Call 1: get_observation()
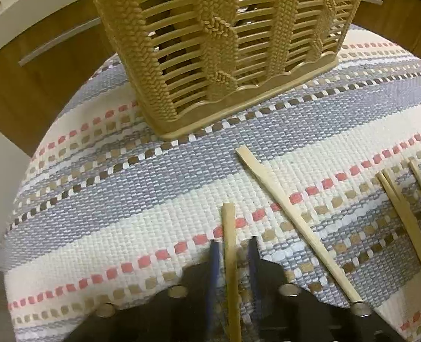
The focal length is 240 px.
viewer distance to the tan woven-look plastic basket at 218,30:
10.5 cm
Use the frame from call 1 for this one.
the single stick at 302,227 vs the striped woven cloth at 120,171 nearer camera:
The single stick
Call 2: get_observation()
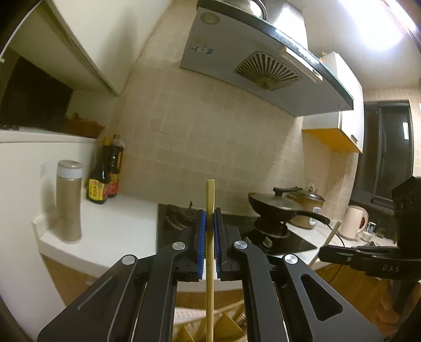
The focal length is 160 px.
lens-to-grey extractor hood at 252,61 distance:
61.8 cm
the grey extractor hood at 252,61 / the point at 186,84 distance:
39.2 cm
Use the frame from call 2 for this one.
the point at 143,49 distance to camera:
69.1 cm
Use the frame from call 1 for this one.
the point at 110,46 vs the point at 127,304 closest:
The point at 127,304
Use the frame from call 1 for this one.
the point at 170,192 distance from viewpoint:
15.4 cm
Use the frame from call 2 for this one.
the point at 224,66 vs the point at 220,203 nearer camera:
The point at 224,66
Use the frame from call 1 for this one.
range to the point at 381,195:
13.7 cm
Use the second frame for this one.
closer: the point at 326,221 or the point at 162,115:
The point at 326,221
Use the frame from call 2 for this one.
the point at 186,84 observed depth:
80.8 cm
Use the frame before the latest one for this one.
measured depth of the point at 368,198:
13.7 cm
